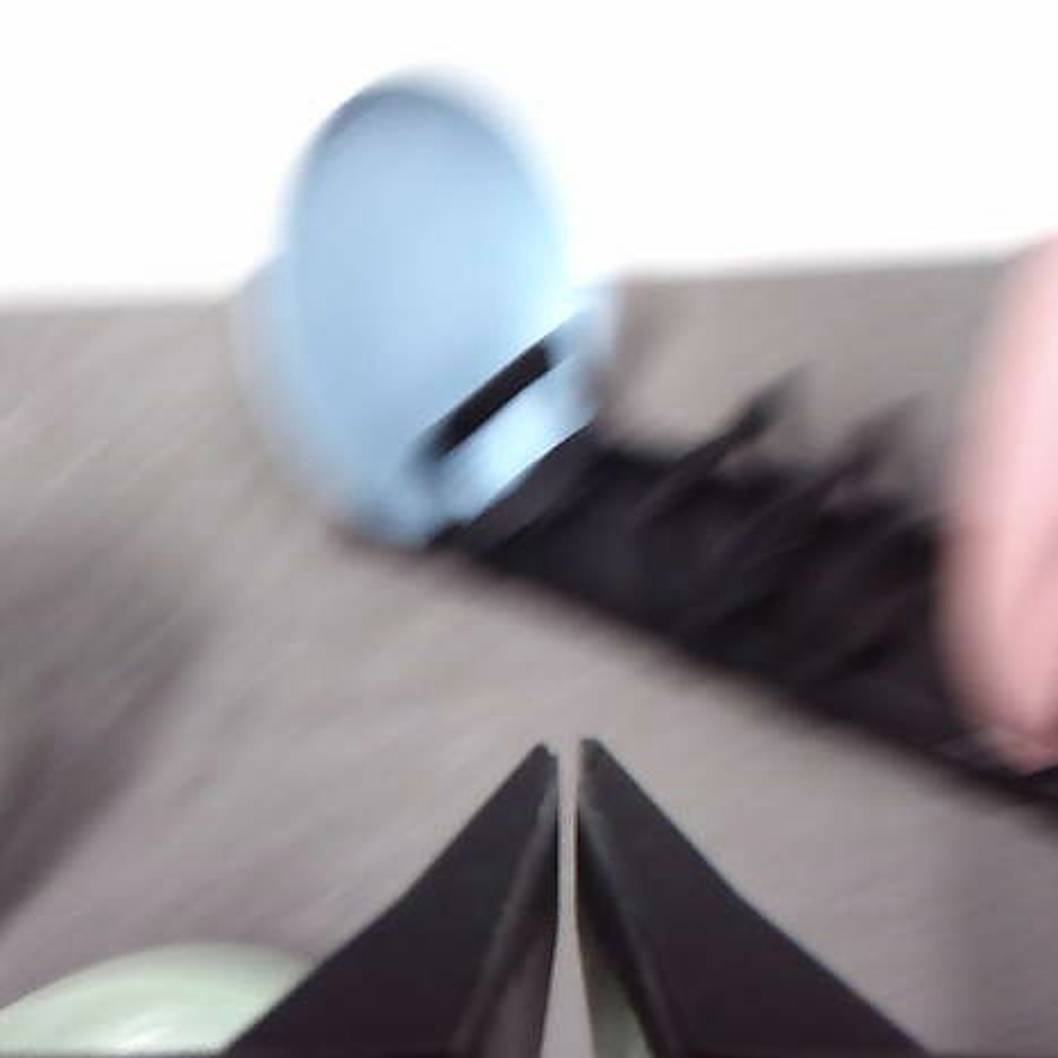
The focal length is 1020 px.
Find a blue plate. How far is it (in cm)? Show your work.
Position in the image: (420, 275)
Endpoints: (296, 179), (536, 457)
Size in the image = sqrt((536 - 296)^2 + (457 - 179)^2) = 367 px
Actual size: about 17.7 cm
Depth = focal length * actual size / size in the image = 1020 * 17.7 / 367 = 49.2 cm
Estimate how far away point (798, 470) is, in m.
0.503
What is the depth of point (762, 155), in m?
0.655
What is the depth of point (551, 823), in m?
0.104
